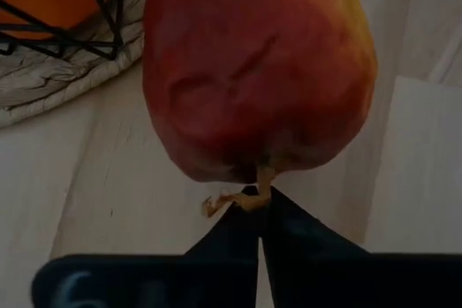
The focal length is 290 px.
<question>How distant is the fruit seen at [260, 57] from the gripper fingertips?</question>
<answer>The fruit seen at [260, 57] is 58 millimetres away.</answer>
